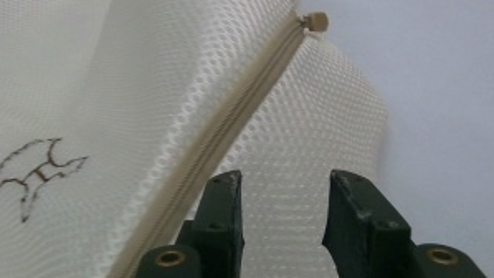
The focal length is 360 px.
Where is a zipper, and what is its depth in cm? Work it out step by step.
Position in the image: (159, 224)
Opposite edges: (189, 149), (216, 168)
Apparent span = sqrt((216 - 189)^2 + (168 - 149)^2) = 33 px
Actual span ≈ 1.4 cm
Distance = focal length * actual span / apparent span = 360 * 1.4 / 33 = 15.3 cm
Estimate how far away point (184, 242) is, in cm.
7.9
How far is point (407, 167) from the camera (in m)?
0.205
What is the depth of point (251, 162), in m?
0.142
